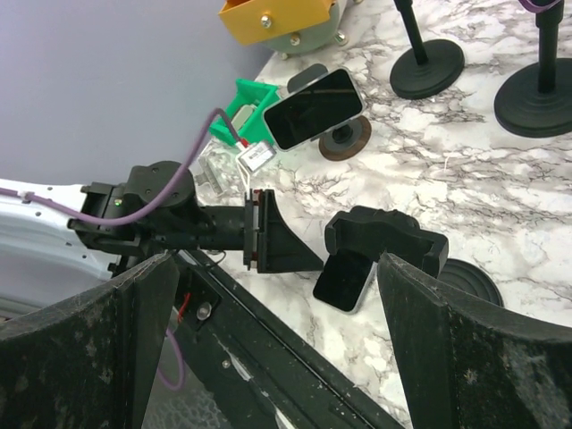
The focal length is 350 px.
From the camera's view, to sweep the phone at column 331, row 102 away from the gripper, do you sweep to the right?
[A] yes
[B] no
A
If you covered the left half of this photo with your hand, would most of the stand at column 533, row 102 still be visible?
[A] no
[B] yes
B
